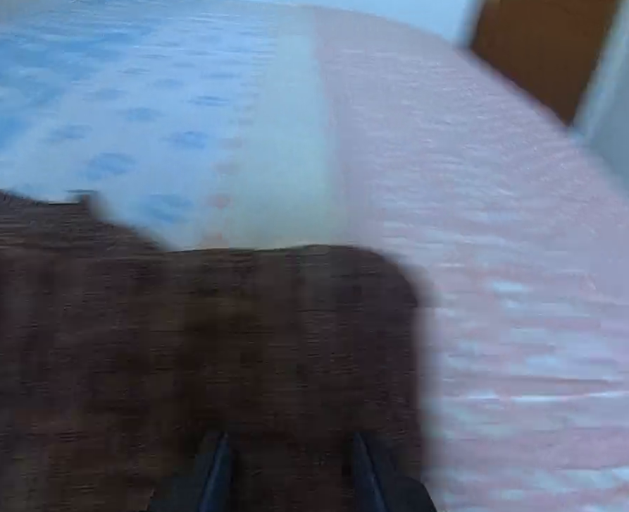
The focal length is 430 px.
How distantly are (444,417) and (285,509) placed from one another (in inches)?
2.65

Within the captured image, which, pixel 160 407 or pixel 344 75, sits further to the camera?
pixel 344 75

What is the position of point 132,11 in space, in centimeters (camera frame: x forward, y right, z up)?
(68.3, -33.1, 48.4)

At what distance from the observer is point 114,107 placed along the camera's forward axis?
28.9 centimetres

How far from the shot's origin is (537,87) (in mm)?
2010

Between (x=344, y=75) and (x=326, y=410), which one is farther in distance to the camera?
(x=344, y=75)

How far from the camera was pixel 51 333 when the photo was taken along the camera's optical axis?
0.411ft

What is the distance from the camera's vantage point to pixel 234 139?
27.0 centimetres

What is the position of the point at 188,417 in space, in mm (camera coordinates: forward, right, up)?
(115, -37, -46)

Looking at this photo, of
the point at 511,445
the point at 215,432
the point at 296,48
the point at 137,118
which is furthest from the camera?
the point at 296,48

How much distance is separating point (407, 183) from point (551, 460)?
0.599 feet

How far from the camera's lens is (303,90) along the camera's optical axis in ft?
1.209

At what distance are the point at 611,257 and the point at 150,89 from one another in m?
0.374

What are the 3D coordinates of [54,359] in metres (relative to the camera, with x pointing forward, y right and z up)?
(0.119, -0.084, -0.030)

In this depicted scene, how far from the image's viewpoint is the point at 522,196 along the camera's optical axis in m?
0.287

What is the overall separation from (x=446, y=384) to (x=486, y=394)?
17mm

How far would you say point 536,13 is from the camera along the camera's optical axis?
1740mm

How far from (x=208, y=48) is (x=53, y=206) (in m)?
0.340

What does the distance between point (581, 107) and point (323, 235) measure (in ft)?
8.469

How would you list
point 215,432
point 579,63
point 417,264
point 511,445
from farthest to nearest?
point 579,63, point 417,264, point 511,445, point 215,432

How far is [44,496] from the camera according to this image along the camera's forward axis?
3.51 inches

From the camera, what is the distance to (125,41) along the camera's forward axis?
0.462 meters

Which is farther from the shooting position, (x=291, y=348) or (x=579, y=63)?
(x=579, y=63)
